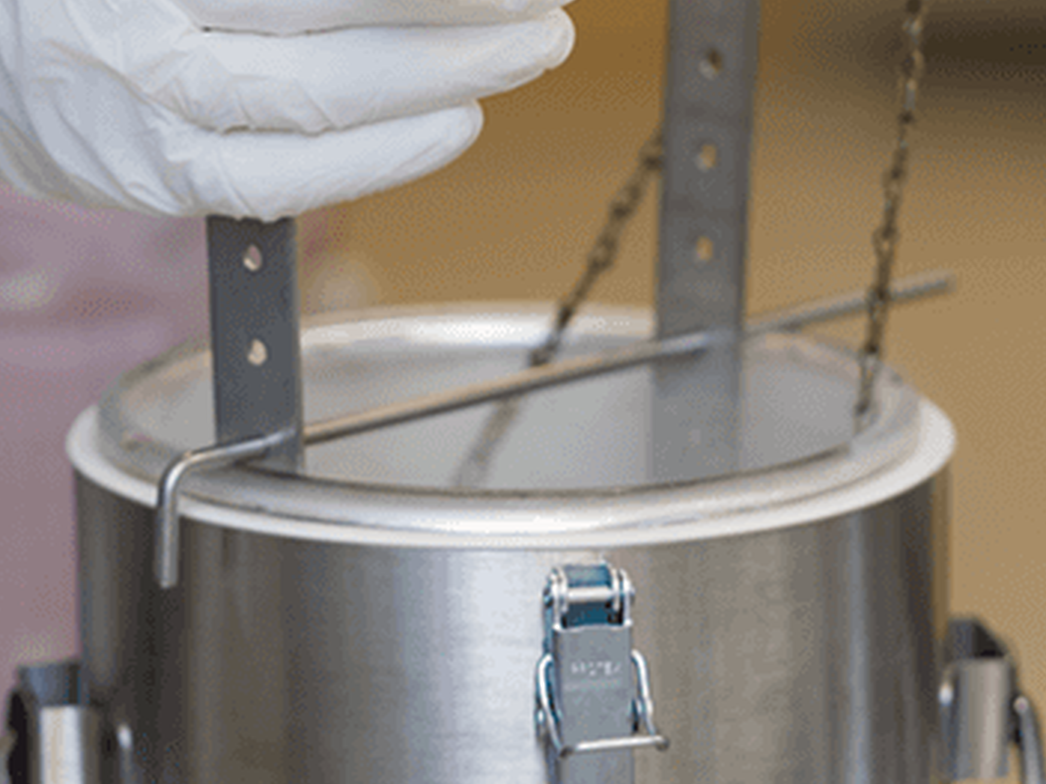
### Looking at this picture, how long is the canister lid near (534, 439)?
~19 cm

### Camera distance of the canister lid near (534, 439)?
~120 cm

